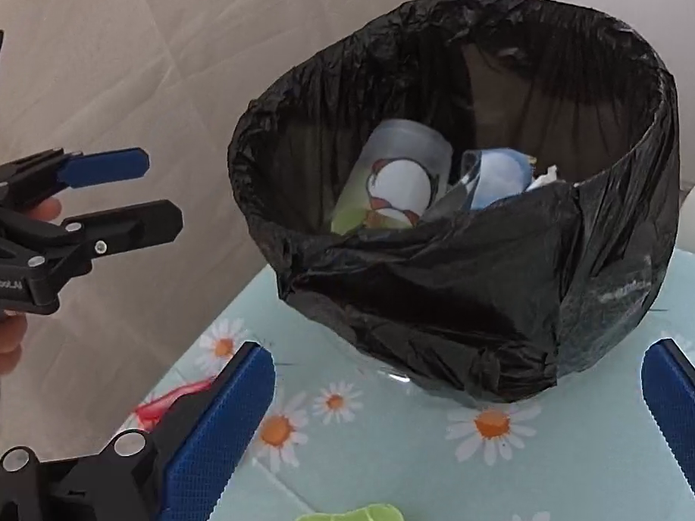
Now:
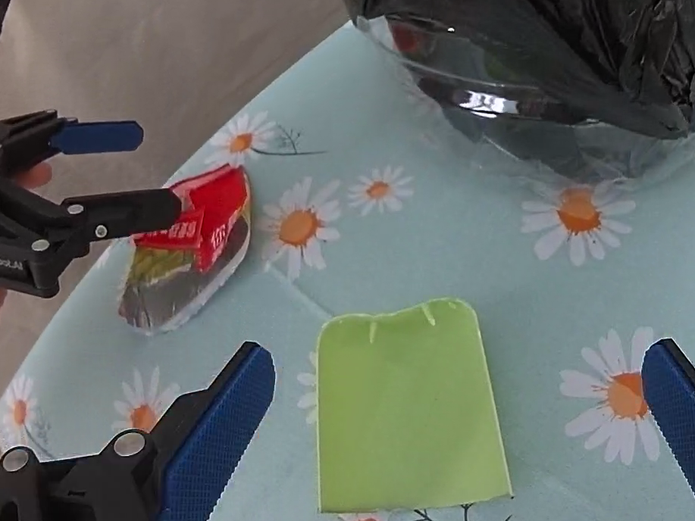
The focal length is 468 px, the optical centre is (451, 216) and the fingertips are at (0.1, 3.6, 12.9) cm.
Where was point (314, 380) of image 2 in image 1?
out of view
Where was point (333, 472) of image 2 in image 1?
out of view
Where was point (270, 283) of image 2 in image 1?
[257, 475]
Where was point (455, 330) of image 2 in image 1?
out of view
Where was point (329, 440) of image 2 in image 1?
out of view
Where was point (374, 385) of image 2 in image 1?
out of view
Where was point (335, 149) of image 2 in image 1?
[301, 362]
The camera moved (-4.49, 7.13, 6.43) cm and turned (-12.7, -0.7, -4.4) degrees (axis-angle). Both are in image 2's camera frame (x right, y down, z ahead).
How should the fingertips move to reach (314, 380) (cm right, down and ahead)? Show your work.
Match in image 1: out of view, so can't triangulate
Depth ≈ 21.2 cm
Right of the camera ≈ -6.7 cm
Down from the camera ≈ 8.0 cm
From the fingertips = (right, down, depth) - fingertips = (-6.7, 8.0, 21.2) - (0.1, 3.6, 12.9) = (-6.8, 4.4, 8.3) cm
Would the fingertips close on that exact spot? no
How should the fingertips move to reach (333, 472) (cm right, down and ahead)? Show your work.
Match in image 1: out of view, so can't triangulate
Depth ≈ 16.4 cm
Right of the camera ≈ -4.7 cm
Down from the camera ≈ 10.4 cm
From the fingertips = (right, down, depth) - fingertips = (-4.7, 10.4, 16.4) - (0.1, 3.6, 12.9) = (-4.8, 6.8, 3.5) cm
Would the fingertips close on that exact spot? no
